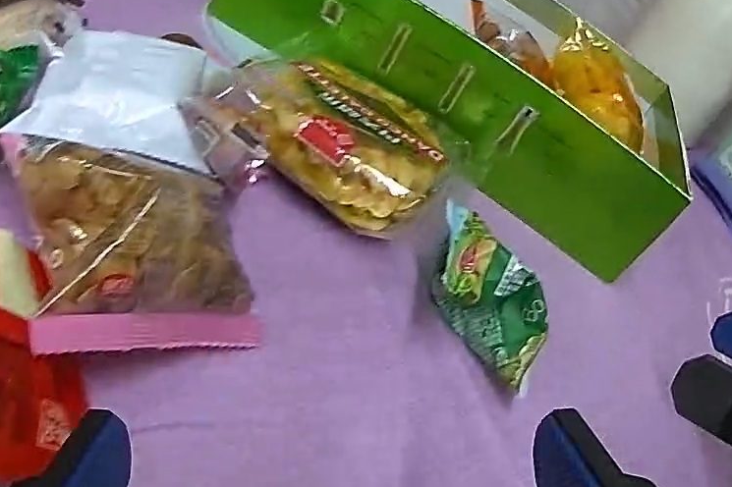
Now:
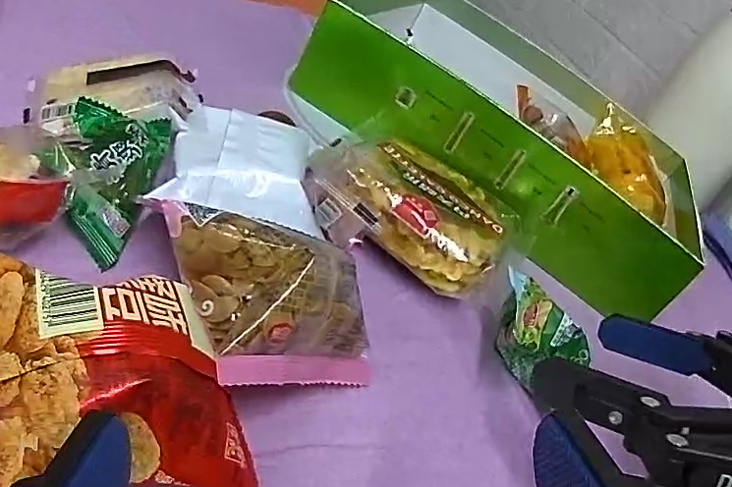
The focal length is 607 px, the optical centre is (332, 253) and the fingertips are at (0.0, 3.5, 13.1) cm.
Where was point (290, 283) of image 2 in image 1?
[130, 222]
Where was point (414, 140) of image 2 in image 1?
[343, 60]
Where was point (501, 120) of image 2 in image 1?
[441, 30]
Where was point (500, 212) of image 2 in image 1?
[444, 138]
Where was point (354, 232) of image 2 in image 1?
[238, 159]
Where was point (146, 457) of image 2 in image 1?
out of view
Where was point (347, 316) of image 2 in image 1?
[215, 262]
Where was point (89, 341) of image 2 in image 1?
out of view
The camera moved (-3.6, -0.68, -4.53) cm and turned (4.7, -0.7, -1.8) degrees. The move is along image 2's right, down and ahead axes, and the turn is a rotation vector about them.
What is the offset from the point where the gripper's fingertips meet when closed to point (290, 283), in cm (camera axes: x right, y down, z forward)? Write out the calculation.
Match in image 1: (130, 222)
Lens distortion: small
Corrected for the turn = (130, 222) rotated by (-4.7, 0.7, 1.8) degrees = (139, 266)
Shift in x = 139 − 290 = -151 px
Pixels from centre = 139 − 332 = -193 px
Depth = (focal length × move right − pixels from centre × move ahead) ÷ shift = (607 × (-3.6) − (-193) × (-4.53)) ÷ (-151) = (-2185.2 − 874.29) ÷ (-151) = -3059.49 ÷ (-151) = 20.3 cm
Right of the camera = (x − centre x) × depth ÷ focal length = (290 − 332) × 20.3 ÷ 607 = -1.4 cm
Down from the camera = (y − centre y) × depth ÷ focal length = (283 − 253) × 20.3 ÷ 607 = 1.0 cm
Offset = (right, down, depth) − fingertips = (-1.4, 1.0, 20.3) − (0.0, 3.5, 13.1) = (-1.4, -2.5, 7.2) cm
Between the fingers? no
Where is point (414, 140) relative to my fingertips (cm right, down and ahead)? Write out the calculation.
Match in image 1: (343, 60)
Lens distortion: small
Corrected for the turn = (343, 60) rotated by (-4.7, 0.7, 1.8) degrees = (355, 114)
Shift in x = 355 − 414 = -59 px
Pixels from centre = 355 − 332 = 23 px
Depth = (focal length × move right − pixels from centre × move ahead) ÷ shift = (607 × (-3.6) − 23 × (-4.53)) ÷ (-59) = (-2185.2 − (-104.19)) ÷ (-59) = -2081.01 ÷ (-59) = 35.3 cm
Right of the camera = (x − centre x) × depth ÷ focal length = (414 − 332) × 35.3 ÷ 607 = 4.8 cm
Down from the camera = (y − centre y) × depth ÷ focal length = (140 − 253) × 35.3 ÷ 607 = -6.6 cm
Offset = (right, down, depth) − fingertips = (4.8, -6.6, 35.3) − (0.0, 3.5, 13.1) = (4.8, -10.1, 22.2) cm
Between the fingers? no
